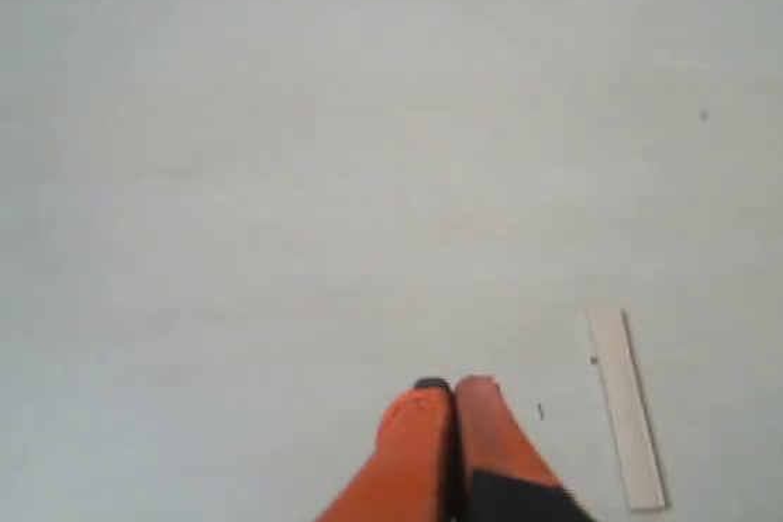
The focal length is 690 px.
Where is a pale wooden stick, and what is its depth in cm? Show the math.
Pixel: (637, 453)
Edges: (602, 306), (648, 509)
Span in the image = sqrt((648 - 602)^2 + (509 - 306)^2) = 208 px
Real span ≈ 10.9 cm
Depth = focal length * real span / span in the image = 690 * 10.9 / 208 = 36.2 cm
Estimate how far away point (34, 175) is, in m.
0.412
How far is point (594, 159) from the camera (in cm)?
45.5
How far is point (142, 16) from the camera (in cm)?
48.5
